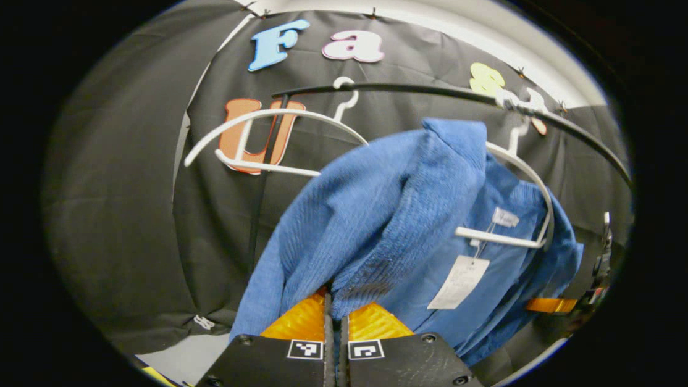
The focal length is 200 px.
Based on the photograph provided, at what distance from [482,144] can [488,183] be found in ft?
0.21

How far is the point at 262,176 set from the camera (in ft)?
1.27

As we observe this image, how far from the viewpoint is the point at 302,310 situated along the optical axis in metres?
0.09

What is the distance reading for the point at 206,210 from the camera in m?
0.60

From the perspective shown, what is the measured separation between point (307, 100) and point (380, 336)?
0.64m

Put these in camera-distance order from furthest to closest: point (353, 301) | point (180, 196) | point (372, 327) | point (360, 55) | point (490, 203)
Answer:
point (180, 196), point (360, 55), point (490, 203), point (353, 301), point (372, 327)

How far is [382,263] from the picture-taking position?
0.10m

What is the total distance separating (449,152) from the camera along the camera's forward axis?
0.10 metres

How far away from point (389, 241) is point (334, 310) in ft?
0.18

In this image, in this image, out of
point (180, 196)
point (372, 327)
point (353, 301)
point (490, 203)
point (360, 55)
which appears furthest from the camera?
point (180, 196)

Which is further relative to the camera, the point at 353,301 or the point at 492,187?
the point at 492,187

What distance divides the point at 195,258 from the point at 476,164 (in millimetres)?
956

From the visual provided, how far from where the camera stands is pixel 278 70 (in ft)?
1.74

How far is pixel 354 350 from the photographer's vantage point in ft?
0.17

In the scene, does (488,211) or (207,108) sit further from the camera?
(207,108)

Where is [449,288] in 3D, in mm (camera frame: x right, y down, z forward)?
(111, 109, 160)

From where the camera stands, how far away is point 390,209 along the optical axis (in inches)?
3.99

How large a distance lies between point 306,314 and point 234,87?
0.78m

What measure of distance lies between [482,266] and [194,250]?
928 millimetres

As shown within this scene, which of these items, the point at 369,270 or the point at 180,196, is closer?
the point at 369,270

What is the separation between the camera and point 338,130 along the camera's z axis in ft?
1.82

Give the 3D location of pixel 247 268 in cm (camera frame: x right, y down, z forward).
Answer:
(-38.0, 33.2, 65.9)

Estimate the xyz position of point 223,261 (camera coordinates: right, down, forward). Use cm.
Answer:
(-49.2, 31.0, 65.1)
